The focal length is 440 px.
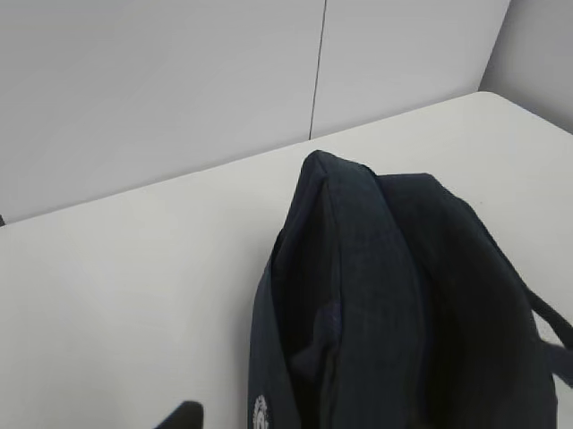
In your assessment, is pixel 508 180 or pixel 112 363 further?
pixel 508 180

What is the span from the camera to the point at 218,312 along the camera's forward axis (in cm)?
39.9

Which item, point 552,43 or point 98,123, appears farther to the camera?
point 552,43

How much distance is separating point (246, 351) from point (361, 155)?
1.054ft

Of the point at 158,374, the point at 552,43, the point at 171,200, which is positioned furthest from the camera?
the point at 552,43

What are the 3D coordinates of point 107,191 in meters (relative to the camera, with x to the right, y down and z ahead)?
(-0.214, -0.010, 0.531)

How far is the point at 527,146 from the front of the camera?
62.1 centimetres

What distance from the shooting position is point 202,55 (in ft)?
1.595

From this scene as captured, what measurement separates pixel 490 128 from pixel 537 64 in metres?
0.167

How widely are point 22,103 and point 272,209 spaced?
10.49 inches

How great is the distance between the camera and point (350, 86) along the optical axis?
63.0 cm

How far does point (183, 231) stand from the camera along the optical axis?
0.464 metres

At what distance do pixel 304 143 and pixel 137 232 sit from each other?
26.5 centimetres

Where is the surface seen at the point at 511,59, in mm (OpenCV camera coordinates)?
(379, -237, 748)

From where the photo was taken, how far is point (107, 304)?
39.7 centimetres

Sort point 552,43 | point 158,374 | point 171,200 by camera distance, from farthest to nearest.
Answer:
point 552,43 → point 171,200 → point 158,374

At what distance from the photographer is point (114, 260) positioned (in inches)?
17.08

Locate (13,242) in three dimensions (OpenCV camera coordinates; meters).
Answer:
(-0.274, 0.043, 0.447)

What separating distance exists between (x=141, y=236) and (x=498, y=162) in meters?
0.462

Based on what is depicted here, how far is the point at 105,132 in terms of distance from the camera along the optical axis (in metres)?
0.481

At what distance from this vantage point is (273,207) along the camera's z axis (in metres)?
0.500

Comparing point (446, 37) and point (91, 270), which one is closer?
point (91, 270)

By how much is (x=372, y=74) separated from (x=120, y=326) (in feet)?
1.545
